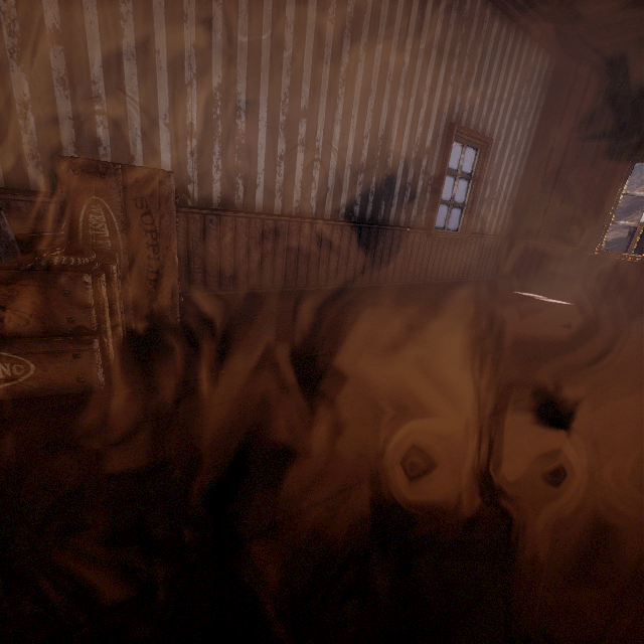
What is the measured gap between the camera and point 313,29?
123 inches

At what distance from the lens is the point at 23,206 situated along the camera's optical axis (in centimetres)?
237

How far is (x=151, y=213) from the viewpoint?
6.84 feet

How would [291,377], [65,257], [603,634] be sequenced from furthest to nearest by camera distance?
[291,377] > [65,257] > [603,634]

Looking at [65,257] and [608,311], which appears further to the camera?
[608,311]

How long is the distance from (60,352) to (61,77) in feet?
7.05

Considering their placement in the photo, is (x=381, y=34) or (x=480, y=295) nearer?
(x=381, y=34)

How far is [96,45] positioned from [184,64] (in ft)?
2.00

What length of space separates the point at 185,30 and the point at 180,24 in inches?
1.8

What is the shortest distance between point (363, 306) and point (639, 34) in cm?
566

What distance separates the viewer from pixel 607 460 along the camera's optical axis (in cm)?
158

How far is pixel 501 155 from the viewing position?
5445 millimetres

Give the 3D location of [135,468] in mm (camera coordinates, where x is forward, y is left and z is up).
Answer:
(1217, 705, -553)

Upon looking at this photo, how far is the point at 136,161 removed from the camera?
2.69 metres

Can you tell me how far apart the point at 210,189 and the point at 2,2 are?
160cm

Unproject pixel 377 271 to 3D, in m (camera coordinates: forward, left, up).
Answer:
(4.66, -0.81, 0.74)

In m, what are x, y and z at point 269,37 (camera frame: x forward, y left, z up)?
(2.93, 0.48, 2.58)

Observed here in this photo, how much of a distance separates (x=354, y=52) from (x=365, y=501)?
4.18 meters

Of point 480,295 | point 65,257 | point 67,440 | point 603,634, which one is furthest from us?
point 480,295

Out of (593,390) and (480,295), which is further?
(480,295)

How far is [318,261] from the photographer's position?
4.02 m

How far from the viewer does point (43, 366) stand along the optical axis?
4.81 feet

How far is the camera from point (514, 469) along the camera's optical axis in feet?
4.73
